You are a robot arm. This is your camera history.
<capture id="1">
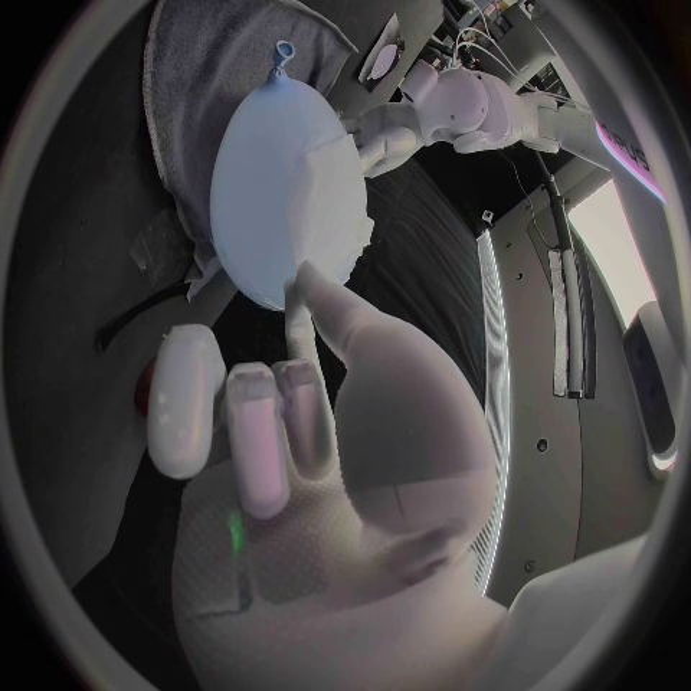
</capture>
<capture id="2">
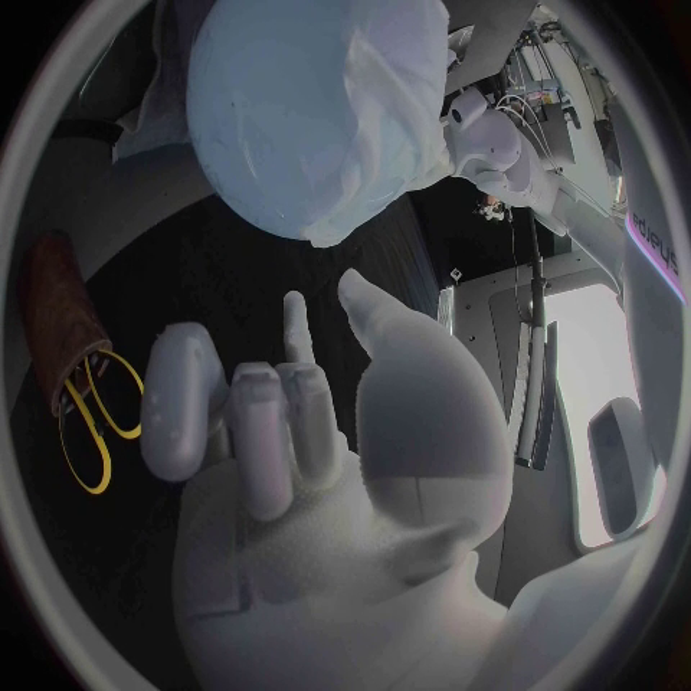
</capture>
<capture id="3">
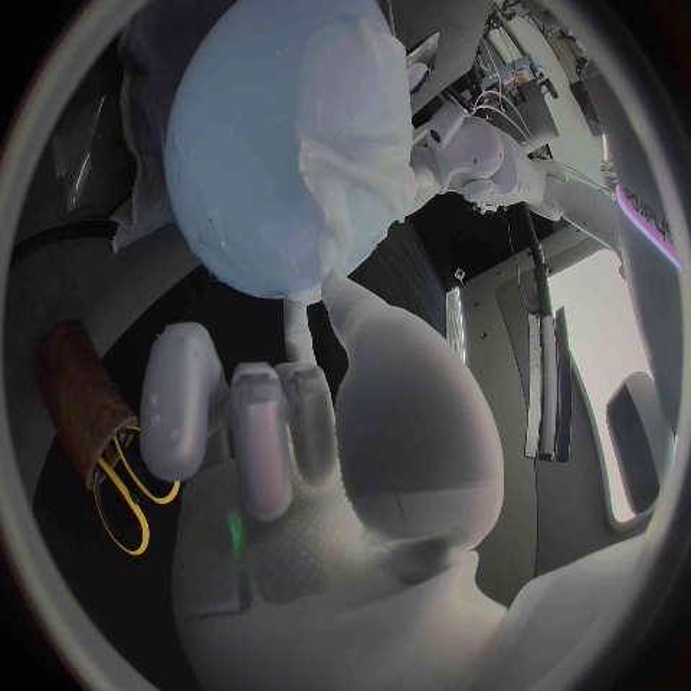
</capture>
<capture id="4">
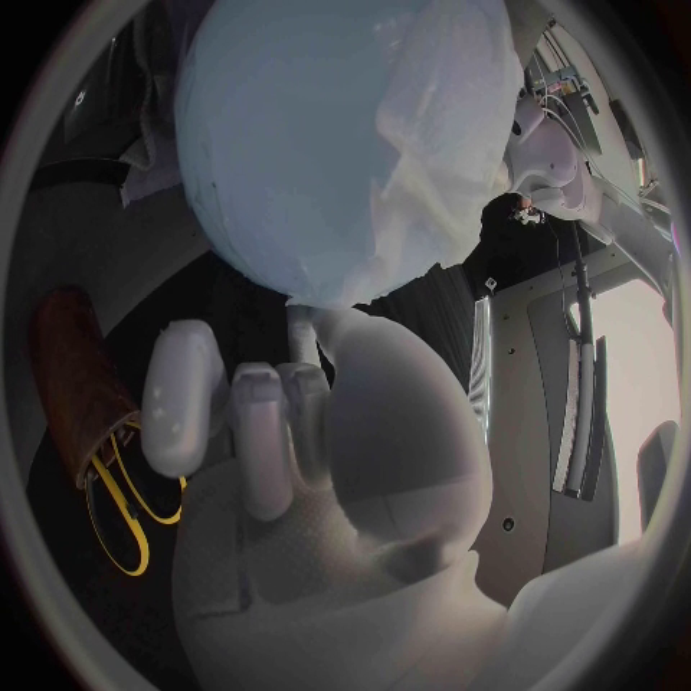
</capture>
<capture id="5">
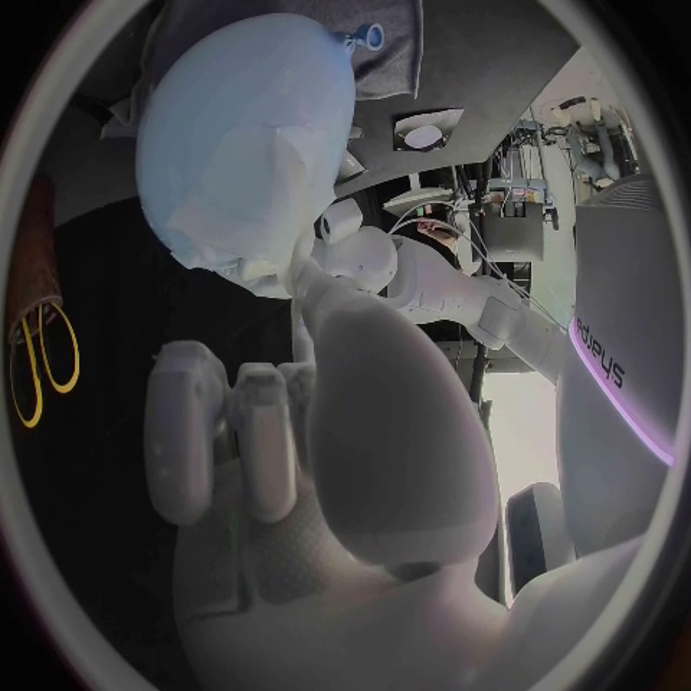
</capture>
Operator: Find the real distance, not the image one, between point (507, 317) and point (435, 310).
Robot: It comes to 0.17 metres.
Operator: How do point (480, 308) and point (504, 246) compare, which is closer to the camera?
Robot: Point (480, 308) is nearer the lens.
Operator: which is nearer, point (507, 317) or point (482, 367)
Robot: I'd say point (507, 317).
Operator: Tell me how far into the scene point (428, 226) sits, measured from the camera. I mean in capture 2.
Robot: 2.13 metres.
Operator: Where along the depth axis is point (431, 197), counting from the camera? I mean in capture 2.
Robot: It's 1.92 metres away.
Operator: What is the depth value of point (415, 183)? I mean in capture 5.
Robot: Point (415, 183) sits about 1.24 metres away.
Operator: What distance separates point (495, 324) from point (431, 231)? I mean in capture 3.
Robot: Approximately 1.21 metres.
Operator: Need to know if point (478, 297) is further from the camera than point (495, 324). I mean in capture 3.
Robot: Yes.
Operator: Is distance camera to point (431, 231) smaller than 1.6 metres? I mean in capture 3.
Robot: No.
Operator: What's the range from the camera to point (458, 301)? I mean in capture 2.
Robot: 2.14 metres.
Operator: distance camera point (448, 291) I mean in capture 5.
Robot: Point (448, 291) sits about 0.31 metres away.
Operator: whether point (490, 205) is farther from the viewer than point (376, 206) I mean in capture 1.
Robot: Yes.
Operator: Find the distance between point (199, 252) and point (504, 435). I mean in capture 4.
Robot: Around 1.82 metres, point to point.
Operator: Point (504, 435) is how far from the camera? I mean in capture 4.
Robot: Its depth is about 1.10 metres.
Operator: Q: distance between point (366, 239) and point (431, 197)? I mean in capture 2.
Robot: Roughly 1.46 metres.
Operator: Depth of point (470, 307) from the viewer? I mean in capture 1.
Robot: 1.47 metres from the camera.
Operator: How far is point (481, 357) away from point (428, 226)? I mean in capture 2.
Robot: ~1.45 metres
